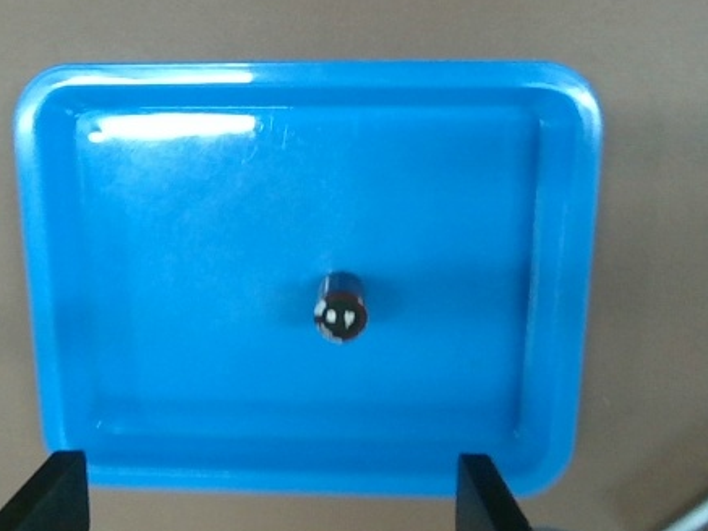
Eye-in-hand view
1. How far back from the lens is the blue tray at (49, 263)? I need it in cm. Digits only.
36.6
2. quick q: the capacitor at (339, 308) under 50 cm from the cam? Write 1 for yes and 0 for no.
1
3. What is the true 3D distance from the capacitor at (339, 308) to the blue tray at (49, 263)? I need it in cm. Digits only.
17.7
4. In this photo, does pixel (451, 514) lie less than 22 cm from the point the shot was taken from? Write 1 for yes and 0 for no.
0
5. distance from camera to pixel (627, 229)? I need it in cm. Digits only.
39.9
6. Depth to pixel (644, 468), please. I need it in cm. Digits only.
43.7
